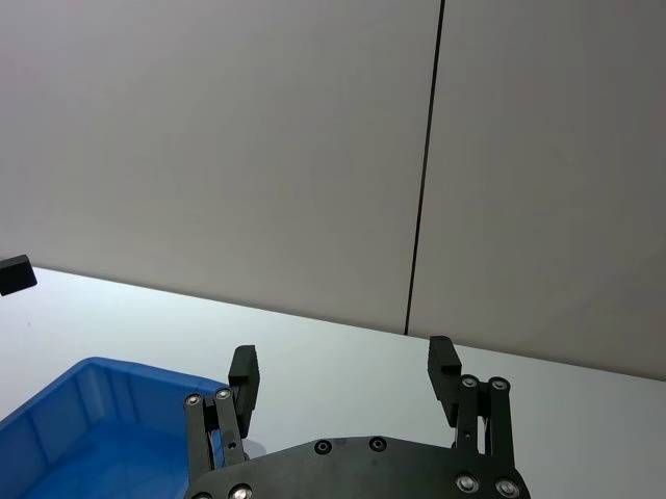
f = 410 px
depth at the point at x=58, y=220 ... 69 centimeters
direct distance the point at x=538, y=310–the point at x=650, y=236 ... 14 centimeters
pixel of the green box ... not in frame
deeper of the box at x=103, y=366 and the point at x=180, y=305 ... the point at x=180, y=305
